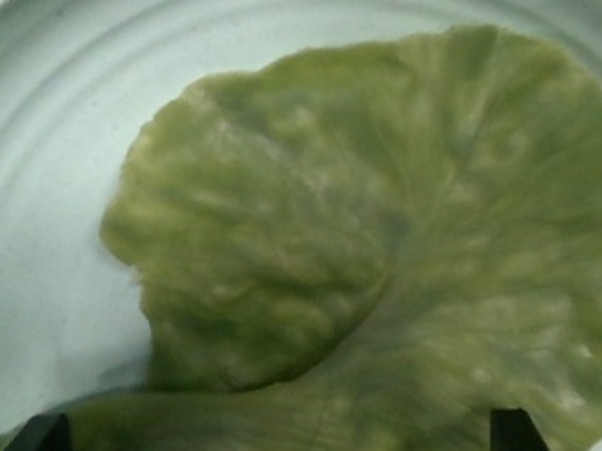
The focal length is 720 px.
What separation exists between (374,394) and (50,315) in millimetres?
69

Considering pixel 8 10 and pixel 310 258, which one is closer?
pixel 8 10

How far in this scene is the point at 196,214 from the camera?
5.52 inches

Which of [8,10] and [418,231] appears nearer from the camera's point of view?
[8,10]

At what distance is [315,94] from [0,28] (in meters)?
0.056

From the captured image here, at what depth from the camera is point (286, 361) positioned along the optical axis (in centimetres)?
15.0

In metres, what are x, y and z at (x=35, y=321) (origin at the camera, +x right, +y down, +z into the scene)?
(-0.055, 0.020, 0.154)

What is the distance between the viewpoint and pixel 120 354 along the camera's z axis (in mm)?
156

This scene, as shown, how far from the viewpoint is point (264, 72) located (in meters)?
0.137

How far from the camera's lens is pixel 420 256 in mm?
143

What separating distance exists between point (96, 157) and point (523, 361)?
9.7cm

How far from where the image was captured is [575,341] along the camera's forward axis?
0.486 ft

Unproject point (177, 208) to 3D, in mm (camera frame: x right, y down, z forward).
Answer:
(-24, -3, 140)

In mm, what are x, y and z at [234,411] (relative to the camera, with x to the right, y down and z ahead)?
(-13, 37, 147)

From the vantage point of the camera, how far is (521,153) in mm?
135

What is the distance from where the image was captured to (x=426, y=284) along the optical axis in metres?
0.144

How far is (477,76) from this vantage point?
0.131 metres

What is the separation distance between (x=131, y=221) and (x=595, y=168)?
9.1cm

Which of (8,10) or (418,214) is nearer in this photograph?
(8,10)

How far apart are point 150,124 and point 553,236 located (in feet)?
0.271

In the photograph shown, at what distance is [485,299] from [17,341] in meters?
0.098
